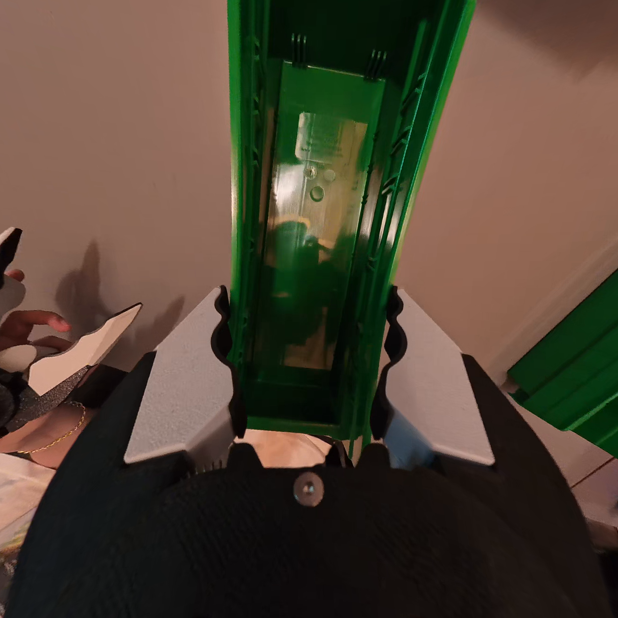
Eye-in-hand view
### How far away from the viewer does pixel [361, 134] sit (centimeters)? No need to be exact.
Around 19cm.

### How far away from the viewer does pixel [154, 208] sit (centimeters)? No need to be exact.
Around 29cm.

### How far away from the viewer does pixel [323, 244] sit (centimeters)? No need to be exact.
Around 21cm.

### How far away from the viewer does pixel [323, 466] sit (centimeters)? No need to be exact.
Around 5cm.

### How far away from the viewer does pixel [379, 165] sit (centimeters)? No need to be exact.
Around 18cm.

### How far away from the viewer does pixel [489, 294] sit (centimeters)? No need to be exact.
Around 32cm.

